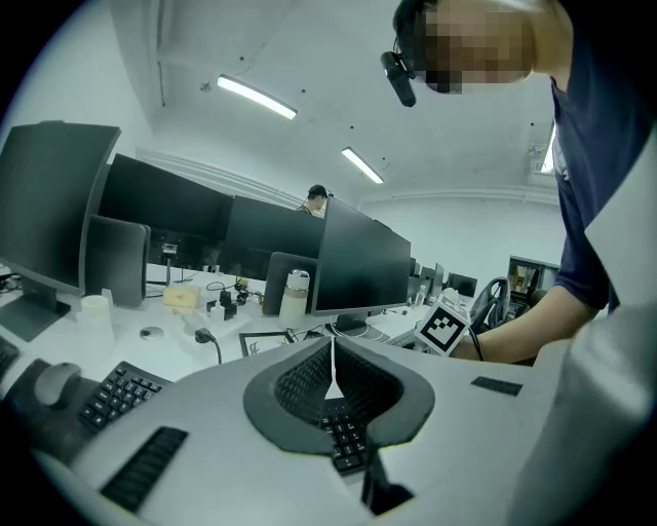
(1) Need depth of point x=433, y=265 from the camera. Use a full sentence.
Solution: In camera coordinates, point x=433, y=265 has a depth of 10 feet.
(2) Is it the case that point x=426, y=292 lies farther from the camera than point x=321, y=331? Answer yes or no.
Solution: yes
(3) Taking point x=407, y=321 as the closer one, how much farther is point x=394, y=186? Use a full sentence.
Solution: The front-to-back separation from point x=407, y=321 back to point x=394, y=186 is 10 feet.
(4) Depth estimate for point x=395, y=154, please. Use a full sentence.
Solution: Looking through the camera, point x=395, y=154 is about 9 feet away.
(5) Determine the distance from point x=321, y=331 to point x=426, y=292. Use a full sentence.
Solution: Between point x=321, y=331 and point x=426, y=292, the distance is 4 feet.
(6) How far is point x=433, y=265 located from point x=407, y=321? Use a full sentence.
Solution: Measured in 3D, the distance from point x=433, y=265 to point x=407, y=321 is 10 feet.
